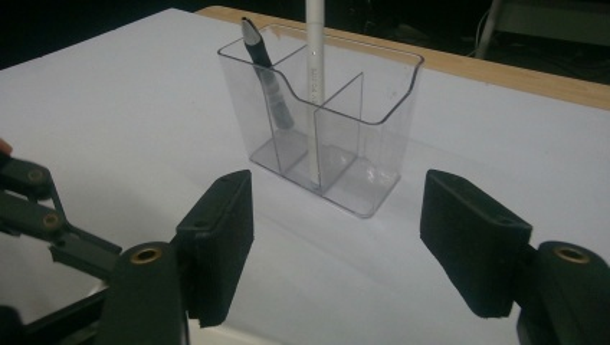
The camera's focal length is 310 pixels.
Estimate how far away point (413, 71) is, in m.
0.20
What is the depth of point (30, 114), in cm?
36.7
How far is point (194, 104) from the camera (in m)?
0.36
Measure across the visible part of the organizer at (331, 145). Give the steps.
Actual size ≈ 13.2 cm
Edge pixels: (233, 102), (407, 139)
Apparent size = √((407 − 233)² + (139 − 102)²) = 178 px
